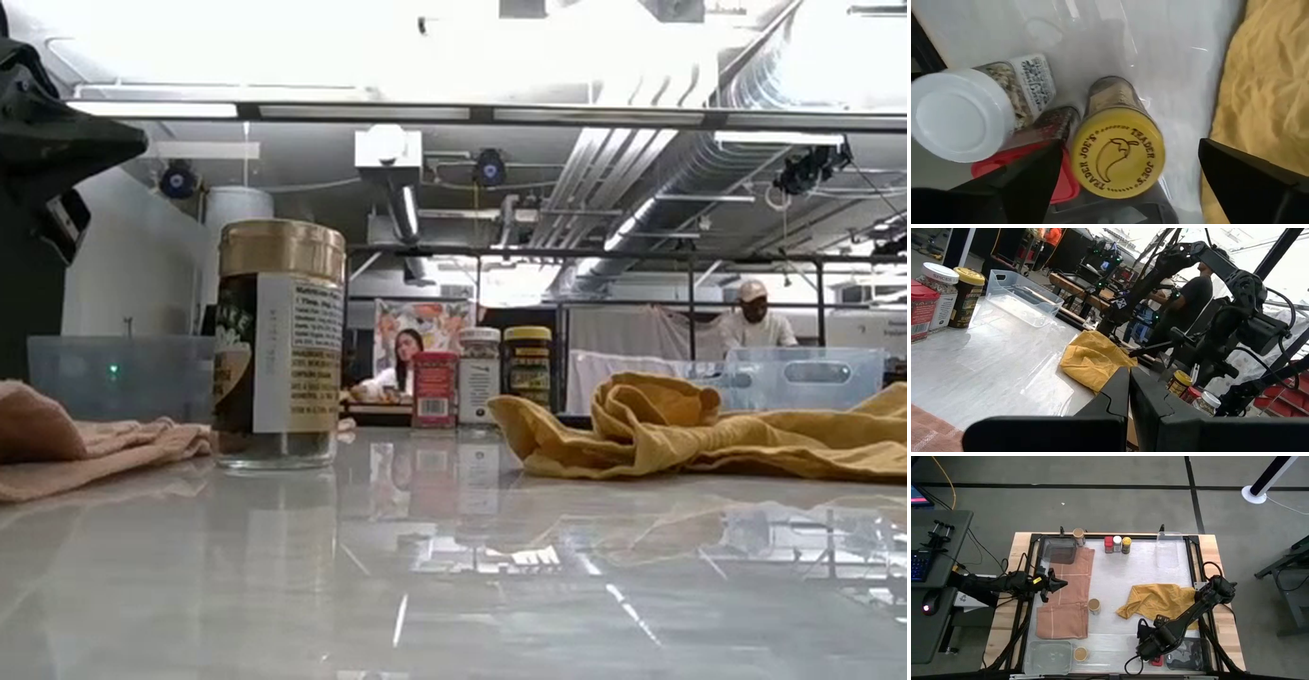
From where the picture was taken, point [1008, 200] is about 2.4 in away.
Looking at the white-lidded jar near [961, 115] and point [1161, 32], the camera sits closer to the white-lidded jar near [961, 115].
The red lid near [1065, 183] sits 5.5 in from the camera.
